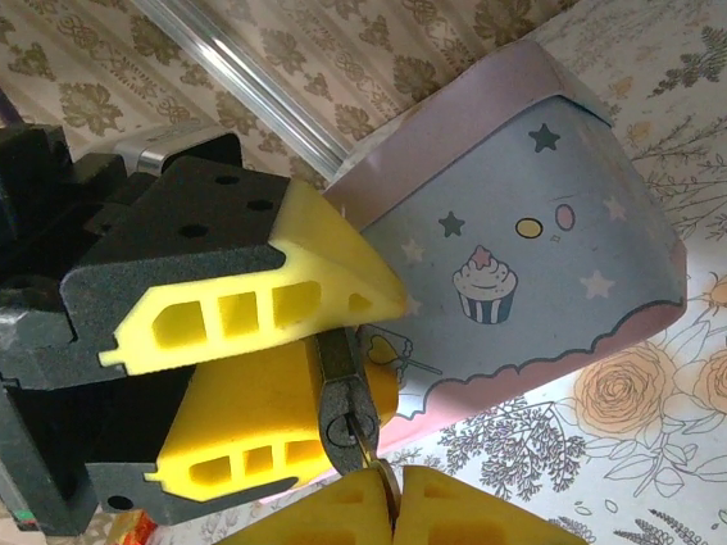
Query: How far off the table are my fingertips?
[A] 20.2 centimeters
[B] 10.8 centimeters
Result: [B]
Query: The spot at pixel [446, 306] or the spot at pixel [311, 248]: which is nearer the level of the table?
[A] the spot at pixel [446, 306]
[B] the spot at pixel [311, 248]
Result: [A]
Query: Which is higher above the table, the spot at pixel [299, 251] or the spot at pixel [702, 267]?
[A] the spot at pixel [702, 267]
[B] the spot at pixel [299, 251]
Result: [B]
